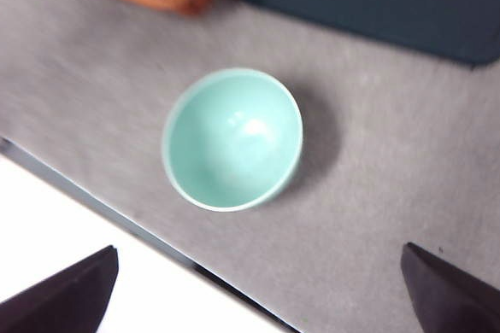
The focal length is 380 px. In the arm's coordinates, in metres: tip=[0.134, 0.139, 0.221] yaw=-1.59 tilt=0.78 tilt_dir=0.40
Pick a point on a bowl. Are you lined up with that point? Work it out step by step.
Bowl: at (232, 137)
Spot straight below the gripper: (353, 281)
Offset right in the image: about -0.102 m
Offset up in the image: about 0.130 m
Image right, in the arm's axes = (cos(yaw), sin(yaw)) = (cos(-1.59), sin(-1.59)) = (-0.019, -1.000)
Image up, in the arm's axes = (-sin(yaw), cos(yaw)) = (1.000, -0.019)
Move = offset right * image right + offset up * image up = -0.102 * (-0.019, -1.000) + 0.130 * (1.000, -0.019) = (0.132, 0.100) m
Goal = tip + move = (0.134, 0.139) + (0.132, 0.100) = (0.266, 0.239) m
Distance to move = sqrt(0.132^2 + 0.100^2) = 0.166 m
Lined up (within 0.02 m)? 0.166 >= 0.02, so no
